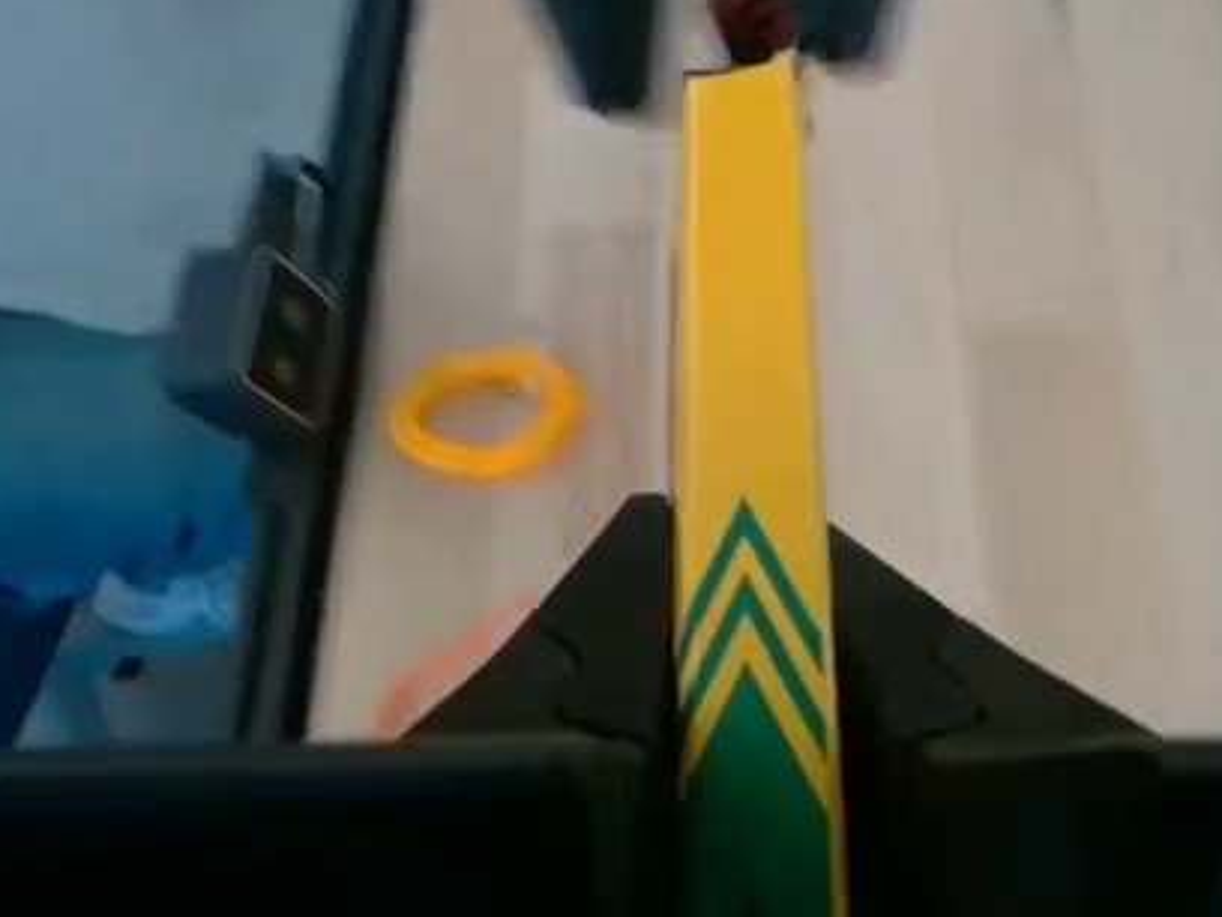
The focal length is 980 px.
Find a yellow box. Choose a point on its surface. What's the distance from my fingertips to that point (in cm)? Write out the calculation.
Where the fingertips would meet: pixel (726, 541), depth ≈ 10.9 cm
Yellow box: pixel (753, 651), depth ≈ 6.4 cm
Ahead = object depth - fingertip depth = 6.4 - 10.9 = -4.5 cm
Right of the fingertips ≈ -0.2 cm
Down from the fingertips ≈ 0.0 cm
Distance = √(ahead² + right² + down²) = √((-4.5)² + (-0.2)² + 0.0²) = 4.5 cm
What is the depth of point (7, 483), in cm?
58.1
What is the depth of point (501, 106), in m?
0.35
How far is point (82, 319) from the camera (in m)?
1.34
